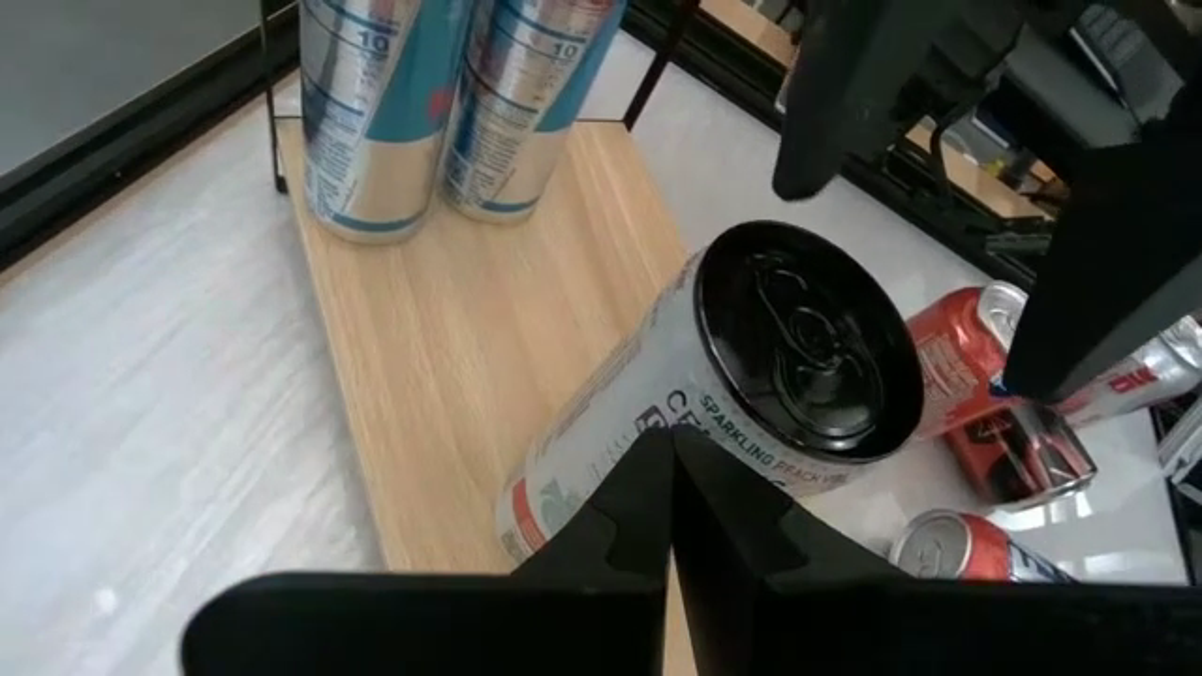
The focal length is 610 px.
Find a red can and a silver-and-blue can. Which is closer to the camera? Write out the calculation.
Red can: pixel (962, 329), depth ≈ 30.1 cm
Silver-and-blue can: pixel (382, 46), depth ≈ 18.4 cm
Compare the depths: 18.4 < 30.1
Closer: silver-and-blue can
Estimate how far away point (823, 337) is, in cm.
12.3
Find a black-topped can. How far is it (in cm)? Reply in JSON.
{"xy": [765, 357], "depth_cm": 11.5}
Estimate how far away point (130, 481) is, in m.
0.230
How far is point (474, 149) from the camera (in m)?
0.261
